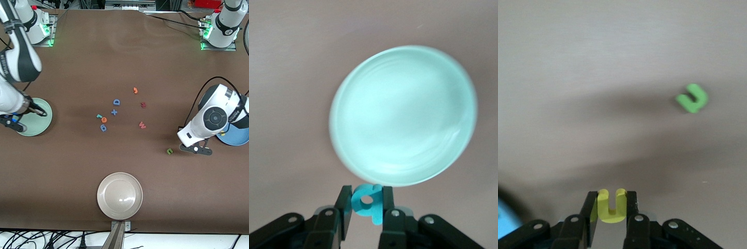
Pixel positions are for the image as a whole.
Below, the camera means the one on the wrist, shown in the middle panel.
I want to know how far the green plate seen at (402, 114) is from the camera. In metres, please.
Depth: 0.288 m.
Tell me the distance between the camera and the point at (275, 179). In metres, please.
0.311 m.
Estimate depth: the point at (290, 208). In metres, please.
Roughly 0.332 m from the viewpoint.
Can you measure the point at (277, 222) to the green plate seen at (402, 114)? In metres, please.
I'd say 0.212 m.
